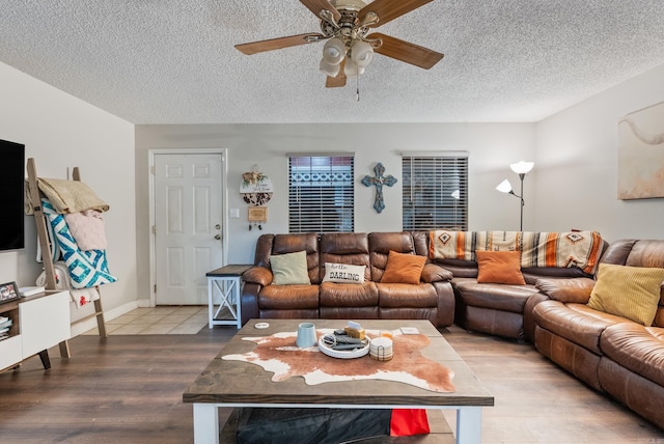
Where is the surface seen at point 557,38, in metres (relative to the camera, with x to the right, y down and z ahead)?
(1.58, -1.28, 2.12)

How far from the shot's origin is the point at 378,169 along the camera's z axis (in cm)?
396

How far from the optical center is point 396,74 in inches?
103

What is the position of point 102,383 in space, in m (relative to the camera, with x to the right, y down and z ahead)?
(-1.66, 1.16, 2.18)

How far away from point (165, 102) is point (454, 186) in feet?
11.8

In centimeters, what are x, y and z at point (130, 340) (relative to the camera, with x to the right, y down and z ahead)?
(-195, 115, 293)

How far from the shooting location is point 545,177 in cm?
386

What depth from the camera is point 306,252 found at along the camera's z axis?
143 inches

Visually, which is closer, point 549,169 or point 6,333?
point 6,333

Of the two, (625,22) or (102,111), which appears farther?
(102,111)

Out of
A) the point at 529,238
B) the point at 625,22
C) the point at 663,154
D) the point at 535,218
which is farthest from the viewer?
the point at 535,218

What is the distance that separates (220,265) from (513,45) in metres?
3.82

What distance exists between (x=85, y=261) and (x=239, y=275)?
137cm

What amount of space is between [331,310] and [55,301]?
2273 mm

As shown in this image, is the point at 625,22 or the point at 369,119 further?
the point at 369,119

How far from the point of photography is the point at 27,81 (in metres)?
2.63

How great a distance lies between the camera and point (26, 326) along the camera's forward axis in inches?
85.4

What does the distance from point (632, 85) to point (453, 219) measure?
2093 millimetres

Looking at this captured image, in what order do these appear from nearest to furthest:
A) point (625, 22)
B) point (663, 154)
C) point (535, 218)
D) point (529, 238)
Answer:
point (625, 22)
point (663, 154)
point (529, 238)
point (535, 218)

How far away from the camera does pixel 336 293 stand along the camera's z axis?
3.01m

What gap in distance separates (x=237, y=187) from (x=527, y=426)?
12.0 feet

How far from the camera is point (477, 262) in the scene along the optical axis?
352 centimetres

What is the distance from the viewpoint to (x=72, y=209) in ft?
8.84
